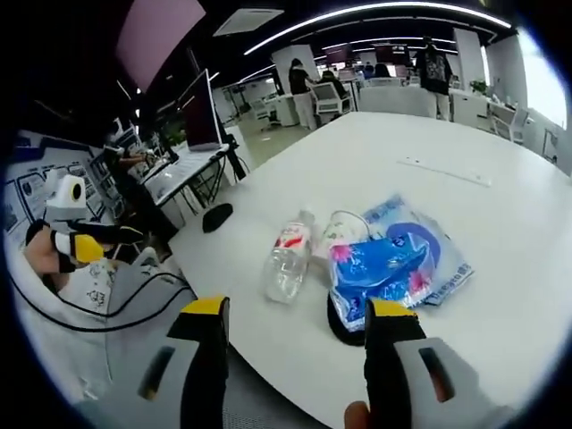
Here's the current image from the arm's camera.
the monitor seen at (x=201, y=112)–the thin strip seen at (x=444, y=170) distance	72.0 cm
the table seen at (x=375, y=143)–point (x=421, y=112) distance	60.7 cm
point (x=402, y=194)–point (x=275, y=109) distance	445.7 cm
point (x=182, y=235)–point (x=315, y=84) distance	306.0 cm
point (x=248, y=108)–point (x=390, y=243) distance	590.3 cm
